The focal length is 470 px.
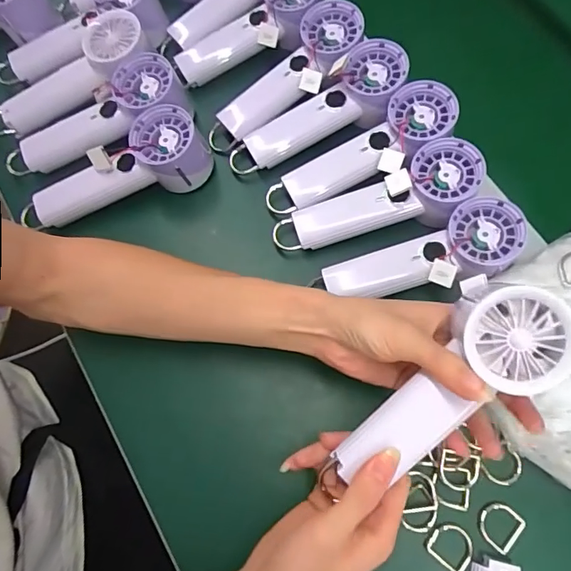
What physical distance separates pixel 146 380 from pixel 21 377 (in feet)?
0.59

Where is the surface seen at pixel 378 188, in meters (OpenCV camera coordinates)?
(0.086, -0.090, 0.437)

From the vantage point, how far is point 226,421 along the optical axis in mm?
440

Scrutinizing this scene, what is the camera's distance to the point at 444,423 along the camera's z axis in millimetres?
290

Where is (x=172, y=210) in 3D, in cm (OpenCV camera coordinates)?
(-11.7, -7.8, 48.7)

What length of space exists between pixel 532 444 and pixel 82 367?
0.39 m

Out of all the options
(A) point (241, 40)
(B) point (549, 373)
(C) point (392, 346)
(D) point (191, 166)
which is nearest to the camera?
(B) point (549, 373)

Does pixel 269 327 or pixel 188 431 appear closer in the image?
pixel 269 327

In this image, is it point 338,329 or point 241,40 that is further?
point 241,40

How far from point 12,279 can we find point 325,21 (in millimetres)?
375

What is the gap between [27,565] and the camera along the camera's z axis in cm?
43.4

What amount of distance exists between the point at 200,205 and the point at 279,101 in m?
0.13

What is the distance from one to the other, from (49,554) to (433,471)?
367mm

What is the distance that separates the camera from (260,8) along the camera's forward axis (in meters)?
0.49

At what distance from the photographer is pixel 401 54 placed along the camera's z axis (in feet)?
1.46

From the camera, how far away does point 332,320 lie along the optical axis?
33.5cm

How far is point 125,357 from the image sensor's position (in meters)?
0.44

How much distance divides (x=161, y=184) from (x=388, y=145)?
0.724 feet

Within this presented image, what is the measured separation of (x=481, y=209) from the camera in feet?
1.33

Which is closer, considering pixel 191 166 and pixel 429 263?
pixel 429 263

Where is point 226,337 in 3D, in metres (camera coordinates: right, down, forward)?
(-0.047, 0.042, 0.378)

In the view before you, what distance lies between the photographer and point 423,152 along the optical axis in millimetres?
423

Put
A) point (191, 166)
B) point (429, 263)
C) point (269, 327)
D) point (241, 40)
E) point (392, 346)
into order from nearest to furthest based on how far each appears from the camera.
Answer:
1. point (392, 346)
2. point (269, 327)
3. point (429, 263)
4. point (191, 166)
5. point (241, 40)
